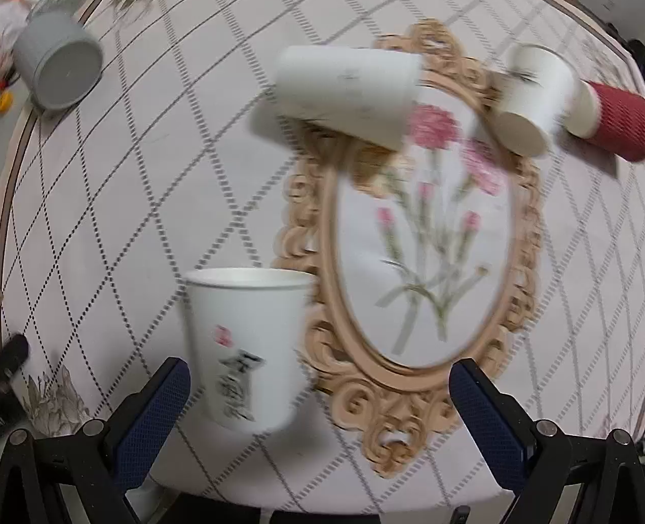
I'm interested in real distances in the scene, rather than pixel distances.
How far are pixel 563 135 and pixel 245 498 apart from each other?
1.484ft

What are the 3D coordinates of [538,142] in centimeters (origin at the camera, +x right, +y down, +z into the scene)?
(16.8, -9.4, 18.7)

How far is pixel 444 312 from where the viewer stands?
8.42 inches

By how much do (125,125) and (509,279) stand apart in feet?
1.126

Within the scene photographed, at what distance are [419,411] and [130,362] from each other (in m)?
0.225

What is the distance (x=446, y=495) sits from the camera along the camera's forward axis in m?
0.206

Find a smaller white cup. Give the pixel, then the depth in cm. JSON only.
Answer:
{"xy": [532, 100], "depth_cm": 17.3}

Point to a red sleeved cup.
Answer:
[618, 122]

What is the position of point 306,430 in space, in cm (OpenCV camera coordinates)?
(-1.2, 12.3, 20.4)

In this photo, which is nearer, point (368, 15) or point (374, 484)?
point (374, 484)

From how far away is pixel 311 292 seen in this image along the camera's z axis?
0.210 metres

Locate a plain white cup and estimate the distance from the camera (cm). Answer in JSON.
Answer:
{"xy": [347, 95], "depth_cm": 16.3}

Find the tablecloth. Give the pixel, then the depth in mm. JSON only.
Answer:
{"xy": [200, 165], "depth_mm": 210}

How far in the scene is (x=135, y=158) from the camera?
0.682 feet

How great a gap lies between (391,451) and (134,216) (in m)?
0.268

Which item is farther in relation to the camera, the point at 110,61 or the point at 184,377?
the point at 110,61

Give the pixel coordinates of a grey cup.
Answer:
(58, 62)

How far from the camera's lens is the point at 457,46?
8.98 inches

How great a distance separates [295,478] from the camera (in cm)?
20.1

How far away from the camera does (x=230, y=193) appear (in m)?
0.210

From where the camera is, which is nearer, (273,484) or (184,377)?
(184,377)

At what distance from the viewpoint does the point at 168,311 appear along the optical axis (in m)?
0.203
